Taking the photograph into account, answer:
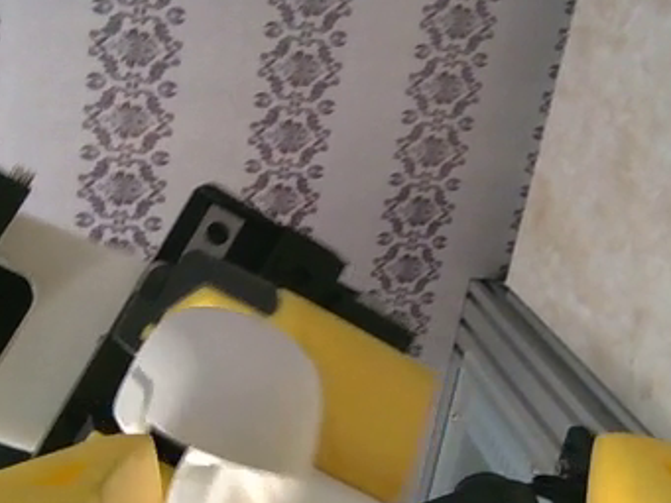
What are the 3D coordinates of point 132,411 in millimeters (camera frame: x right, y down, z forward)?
(-29, 23, 115)

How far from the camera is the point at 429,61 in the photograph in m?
0.672

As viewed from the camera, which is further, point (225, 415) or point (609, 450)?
point (225, 415)

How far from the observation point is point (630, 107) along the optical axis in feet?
1.759

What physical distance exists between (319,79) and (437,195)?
0.162m

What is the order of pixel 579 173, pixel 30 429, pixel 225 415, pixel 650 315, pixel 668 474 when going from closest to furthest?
pixel 668 474
pixel 225 415
pixel 30 429
pixel 650 315
pixel 579 173

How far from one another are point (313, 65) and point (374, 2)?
74 mm

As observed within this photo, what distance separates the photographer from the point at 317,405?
0.122 meters

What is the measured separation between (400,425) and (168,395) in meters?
0.043

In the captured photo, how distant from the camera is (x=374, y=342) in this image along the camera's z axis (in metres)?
0.141

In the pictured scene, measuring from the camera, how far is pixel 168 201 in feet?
2.195

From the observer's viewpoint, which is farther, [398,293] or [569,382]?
[398,293]

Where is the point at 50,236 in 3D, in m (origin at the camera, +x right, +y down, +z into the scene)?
(-0.068, -0.004, 0.189)

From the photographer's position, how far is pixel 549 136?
641mm

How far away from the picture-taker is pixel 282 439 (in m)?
0.112

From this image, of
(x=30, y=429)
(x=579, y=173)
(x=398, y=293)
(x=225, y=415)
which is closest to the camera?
(x=225, y=415)

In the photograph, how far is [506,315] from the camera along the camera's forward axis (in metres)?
0.703

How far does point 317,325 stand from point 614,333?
0.460 meters

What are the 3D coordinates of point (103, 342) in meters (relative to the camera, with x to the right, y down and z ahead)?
(-0.055, 0.021, 0.189)

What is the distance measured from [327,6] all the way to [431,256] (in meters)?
0.261

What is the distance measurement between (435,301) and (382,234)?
9.6cm

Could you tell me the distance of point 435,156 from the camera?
0.710 m

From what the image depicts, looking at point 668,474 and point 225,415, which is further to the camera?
point 225,415
